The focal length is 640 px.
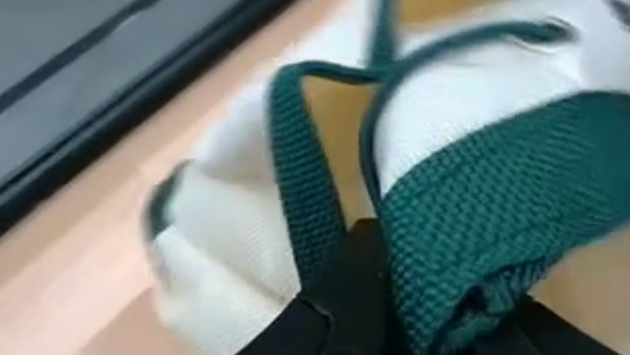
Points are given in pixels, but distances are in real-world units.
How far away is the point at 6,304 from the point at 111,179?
0.305ft

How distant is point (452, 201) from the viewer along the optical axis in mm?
92

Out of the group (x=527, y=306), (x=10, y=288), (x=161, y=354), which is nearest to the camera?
(x=527, y=306)

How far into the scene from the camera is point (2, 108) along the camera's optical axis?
67.97 inches

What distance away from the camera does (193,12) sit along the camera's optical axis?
74.65 inches

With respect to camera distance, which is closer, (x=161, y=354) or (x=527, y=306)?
(x=527, y=306)

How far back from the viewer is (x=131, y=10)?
1.927 metres

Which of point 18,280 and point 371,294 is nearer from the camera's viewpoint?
point 371,294

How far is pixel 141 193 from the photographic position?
1.302 ft

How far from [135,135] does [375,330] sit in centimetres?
38.3

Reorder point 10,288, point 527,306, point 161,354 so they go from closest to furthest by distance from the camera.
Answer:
point 527,306 → point 161,354 → point 10,288

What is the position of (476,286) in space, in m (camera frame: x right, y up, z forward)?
(0.020, -0.013, 0.079)

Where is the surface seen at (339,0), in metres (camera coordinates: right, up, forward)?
(0.019, 0.136, 0.487)

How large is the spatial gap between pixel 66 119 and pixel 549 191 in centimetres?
171.7

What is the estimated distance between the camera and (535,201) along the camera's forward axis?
91mm

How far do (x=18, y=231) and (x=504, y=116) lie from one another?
355 mm

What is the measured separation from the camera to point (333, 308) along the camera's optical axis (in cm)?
7.3

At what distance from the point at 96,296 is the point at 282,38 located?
0.223 meters

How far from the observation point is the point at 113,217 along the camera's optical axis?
38.9 centimetres

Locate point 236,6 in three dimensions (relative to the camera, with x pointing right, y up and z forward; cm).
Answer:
(-5.9, 12.8, 47.7)

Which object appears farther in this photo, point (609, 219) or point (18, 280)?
point (18, 280)

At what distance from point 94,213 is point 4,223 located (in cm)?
5.1

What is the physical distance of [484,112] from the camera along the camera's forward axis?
0.107 m
